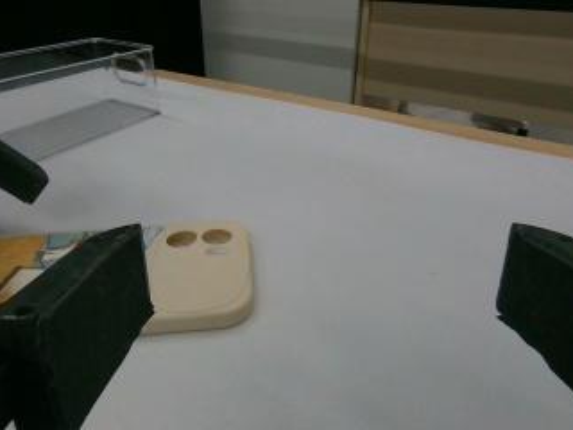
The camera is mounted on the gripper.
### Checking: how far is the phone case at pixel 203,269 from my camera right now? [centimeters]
Around 21.6 centimetres.

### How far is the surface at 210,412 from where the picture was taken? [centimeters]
Looks like 15.9 centimetres.

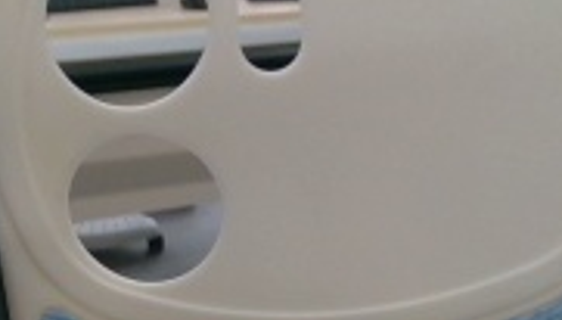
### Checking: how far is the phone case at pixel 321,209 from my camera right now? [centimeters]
Around 7.6 centimetres.

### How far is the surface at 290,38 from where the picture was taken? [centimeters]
Looks like 134.0 centimetres.

